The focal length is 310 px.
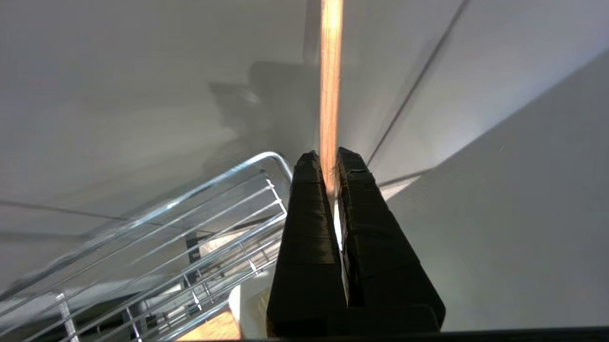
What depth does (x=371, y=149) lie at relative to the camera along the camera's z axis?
1.230ft

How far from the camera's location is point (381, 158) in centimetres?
42.4

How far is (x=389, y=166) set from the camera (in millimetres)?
494

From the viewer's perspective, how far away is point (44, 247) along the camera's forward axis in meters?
0.312

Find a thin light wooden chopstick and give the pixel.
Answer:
[331, 69]
